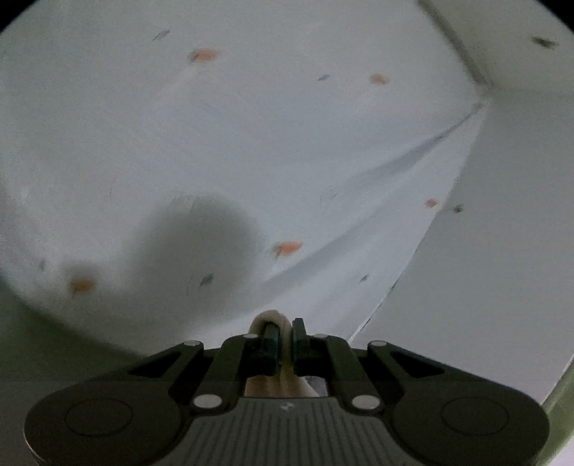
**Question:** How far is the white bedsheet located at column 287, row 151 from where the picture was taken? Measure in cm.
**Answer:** The white bedsheet located at column 287, row 151 sits about 63.1 cm away.

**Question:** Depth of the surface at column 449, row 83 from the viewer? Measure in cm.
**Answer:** The surface at column 449, row 83 sits about 74.5 cm away.

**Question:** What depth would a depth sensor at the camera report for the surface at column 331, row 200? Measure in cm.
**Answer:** 70.5 cm from the camera.

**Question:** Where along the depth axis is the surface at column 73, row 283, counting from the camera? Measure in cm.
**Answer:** The surface at column 73, row 283 sits about 52.4 cm away.

